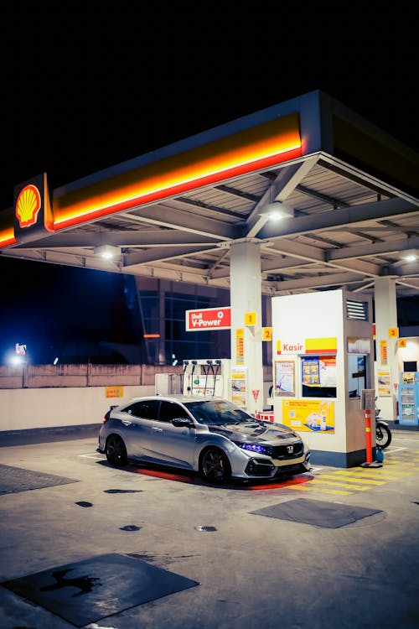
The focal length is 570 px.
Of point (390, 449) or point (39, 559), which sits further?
point (390, 449)

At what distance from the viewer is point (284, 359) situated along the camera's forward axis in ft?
44.4

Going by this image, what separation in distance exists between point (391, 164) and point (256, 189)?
3.79 meters

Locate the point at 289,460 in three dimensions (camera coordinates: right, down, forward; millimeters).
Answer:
(1432, 2601, 10227)

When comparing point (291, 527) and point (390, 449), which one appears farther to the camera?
point (390, 449)

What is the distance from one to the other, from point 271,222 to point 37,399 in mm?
9845

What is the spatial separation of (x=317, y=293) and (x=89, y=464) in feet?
21.0

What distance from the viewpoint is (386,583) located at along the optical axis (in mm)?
5418

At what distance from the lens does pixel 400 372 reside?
74.0ft

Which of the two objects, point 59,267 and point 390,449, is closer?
point 390,449

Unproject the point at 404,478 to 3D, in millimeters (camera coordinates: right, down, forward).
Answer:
(3768, 3168, 11055)

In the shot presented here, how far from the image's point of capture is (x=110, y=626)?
4.45 meters

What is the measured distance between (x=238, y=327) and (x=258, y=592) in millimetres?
10899

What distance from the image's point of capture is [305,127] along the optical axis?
9031 mm

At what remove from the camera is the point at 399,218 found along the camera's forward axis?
16.0 metres

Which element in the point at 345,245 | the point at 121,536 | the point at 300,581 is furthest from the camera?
the point at 345,245

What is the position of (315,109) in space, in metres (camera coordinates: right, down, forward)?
(1.65, -3.18, 8.88)

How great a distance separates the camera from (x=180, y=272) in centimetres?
2355

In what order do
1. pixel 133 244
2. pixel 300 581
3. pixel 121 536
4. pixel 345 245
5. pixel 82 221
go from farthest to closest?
pixel 345 245
pixel 133 244
pixel 82 221
pixel 121 536
pixel 300 581

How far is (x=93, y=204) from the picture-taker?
505 inches

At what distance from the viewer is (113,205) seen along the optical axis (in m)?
12.3

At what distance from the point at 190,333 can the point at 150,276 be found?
79.8 ft

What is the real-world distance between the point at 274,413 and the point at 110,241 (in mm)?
7074
